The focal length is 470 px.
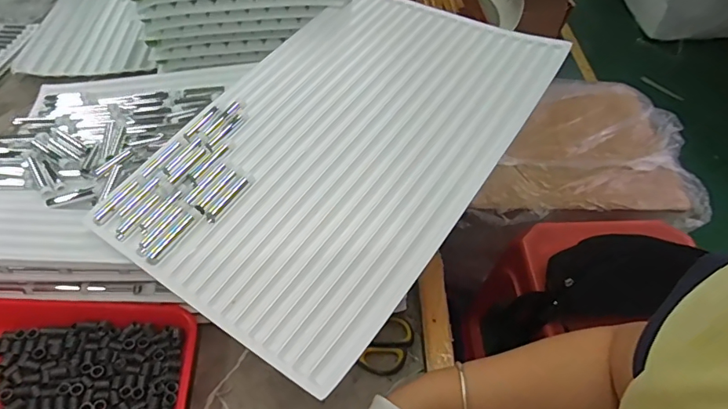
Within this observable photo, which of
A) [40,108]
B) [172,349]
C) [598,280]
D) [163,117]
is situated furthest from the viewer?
[598,280]

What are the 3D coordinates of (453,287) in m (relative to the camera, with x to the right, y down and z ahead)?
(0.209, 0.194, 1.116)

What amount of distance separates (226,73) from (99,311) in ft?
1.166

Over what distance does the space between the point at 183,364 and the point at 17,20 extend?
3.123 feet

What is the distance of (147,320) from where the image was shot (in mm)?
512

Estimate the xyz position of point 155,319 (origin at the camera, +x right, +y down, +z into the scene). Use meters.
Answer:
(-0.231, 0.128, 0.513)

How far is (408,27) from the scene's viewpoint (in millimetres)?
650

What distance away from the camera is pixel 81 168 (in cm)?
54.5

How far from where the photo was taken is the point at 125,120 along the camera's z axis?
0.591m

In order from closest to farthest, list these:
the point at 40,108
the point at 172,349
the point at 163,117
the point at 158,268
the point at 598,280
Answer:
the point at 158,268 → the point at 172,349 → the point at 163,117 → the point at 40,108 → the point at 598,280

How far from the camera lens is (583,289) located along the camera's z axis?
0.931 m

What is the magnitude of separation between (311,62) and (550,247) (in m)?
0.508

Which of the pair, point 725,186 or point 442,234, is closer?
point 442,234

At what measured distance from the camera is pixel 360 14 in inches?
26.62

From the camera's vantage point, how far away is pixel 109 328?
50.2cm

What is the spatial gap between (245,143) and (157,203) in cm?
11.4

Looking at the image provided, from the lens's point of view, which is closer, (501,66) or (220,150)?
(220,150)

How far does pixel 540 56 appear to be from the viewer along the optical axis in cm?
59.6

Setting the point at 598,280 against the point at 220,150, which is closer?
the point at 220,150

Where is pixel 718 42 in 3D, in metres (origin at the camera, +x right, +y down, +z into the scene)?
(1.537, -0.702, 2.139)

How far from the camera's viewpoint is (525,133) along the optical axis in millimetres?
1034

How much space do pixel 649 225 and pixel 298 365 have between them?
72.3 cm

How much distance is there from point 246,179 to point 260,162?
0.027 meters
